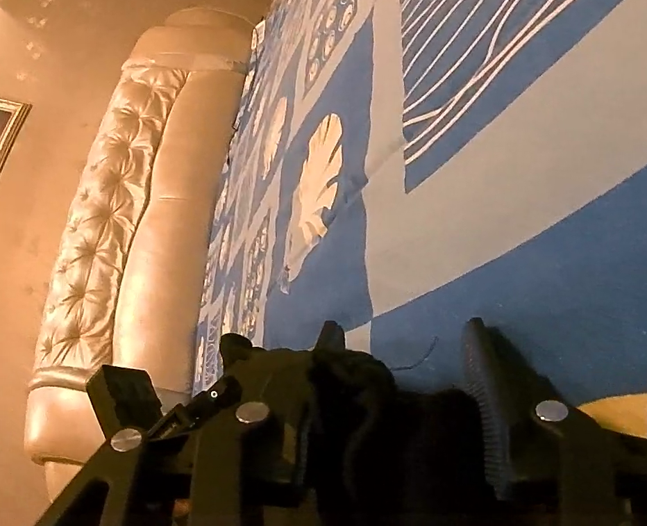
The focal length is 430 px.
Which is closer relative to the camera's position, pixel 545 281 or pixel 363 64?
pixel 545 281

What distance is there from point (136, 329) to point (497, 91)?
4.155 ft

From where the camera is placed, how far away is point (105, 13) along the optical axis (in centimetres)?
182.4

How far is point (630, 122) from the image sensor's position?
75mm

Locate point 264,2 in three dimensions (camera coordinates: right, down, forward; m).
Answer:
(-0.383, -1.403, 2.030)

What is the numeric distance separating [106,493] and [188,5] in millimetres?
2485

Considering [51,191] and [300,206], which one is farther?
[51,191]

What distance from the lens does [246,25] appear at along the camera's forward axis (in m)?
1.68

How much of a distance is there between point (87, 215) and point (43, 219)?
359mm

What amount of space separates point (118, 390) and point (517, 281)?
35.3 cm

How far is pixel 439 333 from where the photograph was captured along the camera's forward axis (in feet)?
0.46

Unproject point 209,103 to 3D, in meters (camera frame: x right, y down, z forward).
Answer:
(-0.450, -0.585, 1.509)

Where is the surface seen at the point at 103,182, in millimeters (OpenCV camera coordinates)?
(-817, -266, 1395)

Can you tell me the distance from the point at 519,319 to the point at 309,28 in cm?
57.1

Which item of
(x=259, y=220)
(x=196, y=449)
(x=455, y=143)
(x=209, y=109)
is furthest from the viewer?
(x=209, y=109)

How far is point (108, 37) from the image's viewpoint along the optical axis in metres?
1.79

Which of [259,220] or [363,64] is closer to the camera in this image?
[363,64]

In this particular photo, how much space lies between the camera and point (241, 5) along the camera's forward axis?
2.03 m

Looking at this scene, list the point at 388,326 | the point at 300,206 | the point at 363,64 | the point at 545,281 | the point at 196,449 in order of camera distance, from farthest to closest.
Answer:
the point at 300,206
the point at 363,64
the point at 388,326
the point at 545,281
the point at 196,449

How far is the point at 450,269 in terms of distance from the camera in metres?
0.14

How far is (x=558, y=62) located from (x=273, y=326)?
313 millimetres

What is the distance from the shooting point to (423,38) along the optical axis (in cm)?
18.9

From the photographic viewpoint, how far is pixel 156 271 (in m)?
1.27
